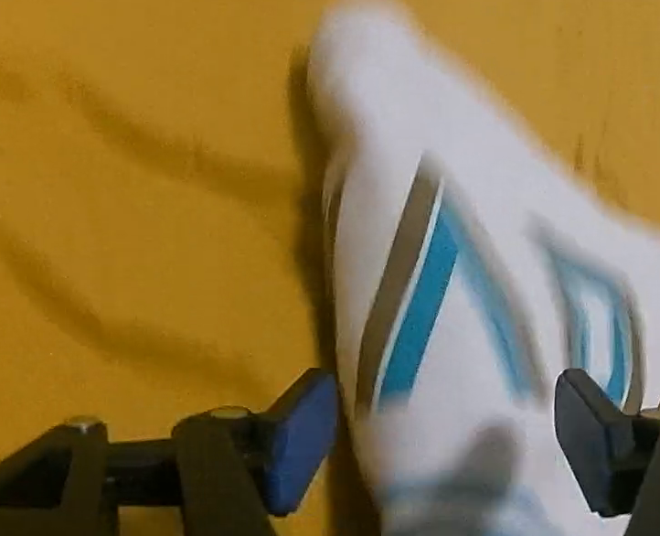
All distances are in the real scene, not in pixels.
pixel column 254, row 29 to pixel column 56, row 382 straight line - 14.6 cm
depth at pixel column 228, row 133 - 21.7 cm
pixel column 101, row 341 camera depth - 16.9 cm
